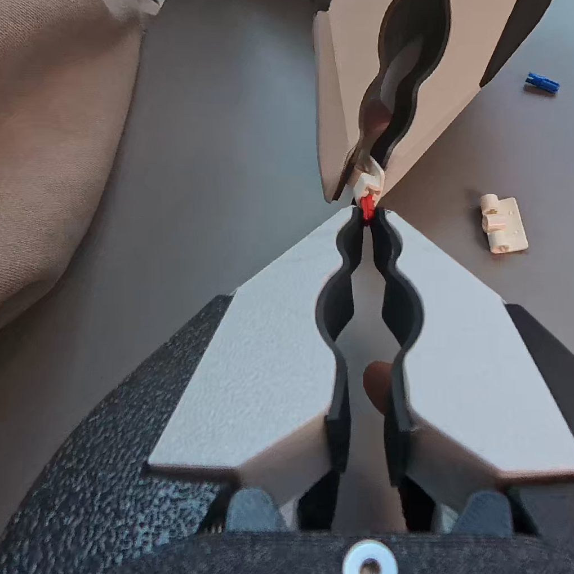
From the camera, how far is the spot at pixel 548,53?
19.7 centimeters from the camera.
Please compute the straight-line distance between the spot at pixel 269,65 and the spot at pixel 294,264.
About 17.0 centimeters.
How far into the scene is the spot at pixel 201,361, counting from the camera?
It's 8.6 centimeters away.
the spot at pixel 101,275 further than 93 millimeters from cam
yep
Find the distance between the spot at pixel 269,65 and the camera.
It's about 23.5 centimeters away.
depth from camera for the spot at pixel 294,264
10.7 centimeters or so.
